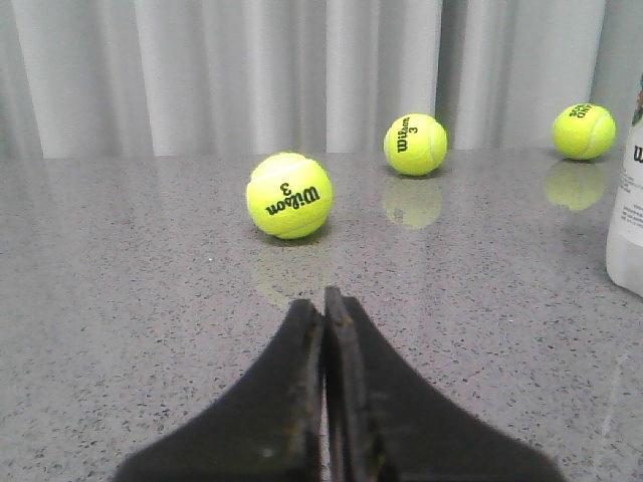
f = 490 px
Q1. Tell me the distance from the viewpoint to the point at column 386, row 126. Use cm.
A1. approx. 67.4 centimetres

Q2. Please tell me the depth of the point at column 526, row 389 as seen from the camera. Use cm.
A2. approx. 23.2 centimetres

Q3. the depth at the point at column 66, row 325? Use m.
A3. approx. 0.291 metres

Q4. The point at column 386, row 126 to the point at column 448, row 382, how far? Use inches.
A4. approx. 19.0 inches

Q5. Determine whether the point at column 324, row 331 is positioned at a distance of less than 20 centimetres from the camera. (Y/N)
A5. Y

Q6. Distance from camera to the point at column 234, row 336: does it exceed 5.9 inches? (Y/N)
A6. Y

